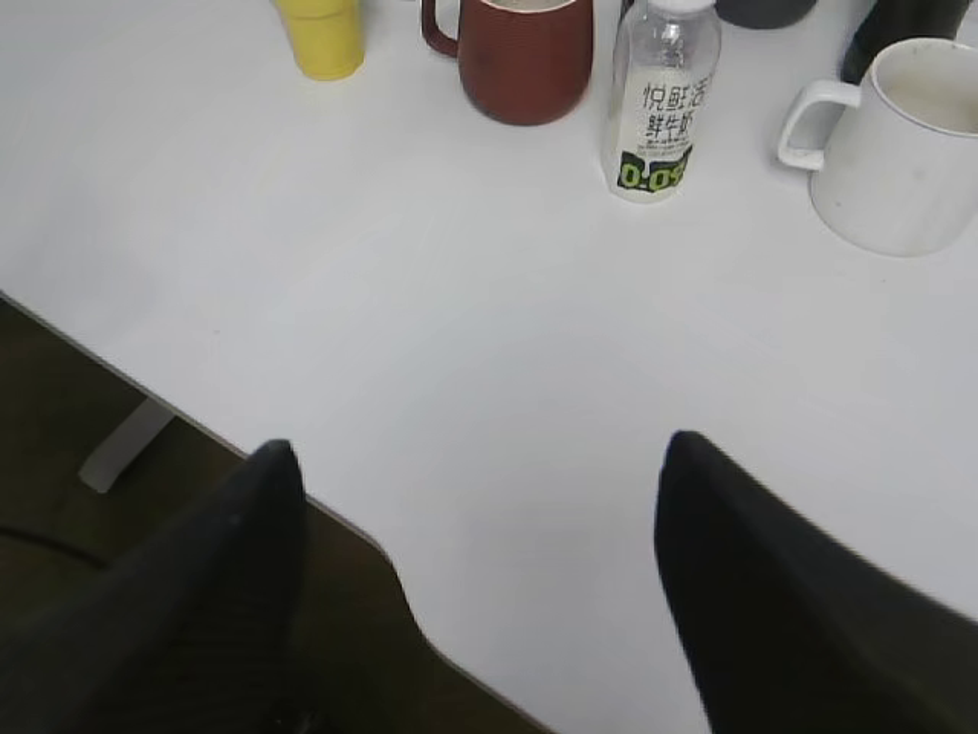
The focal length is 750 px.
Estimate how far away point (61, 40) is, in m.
0.558
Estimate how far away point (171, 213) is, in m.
0.460
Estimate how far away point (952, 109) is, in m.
0.425
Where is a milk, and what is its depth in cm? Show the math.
Position in the image: (657, 112)
Endpoints: (610, 91), (702, 105)
Size in the image = sqrt((702 - 610)^2 + (105 - 91)^2) = 93 px
Physical size: about 5.3 cm
Distance = focal length * physical size / size in the image = 750 * 5.3 / 93 = 42.7 cm
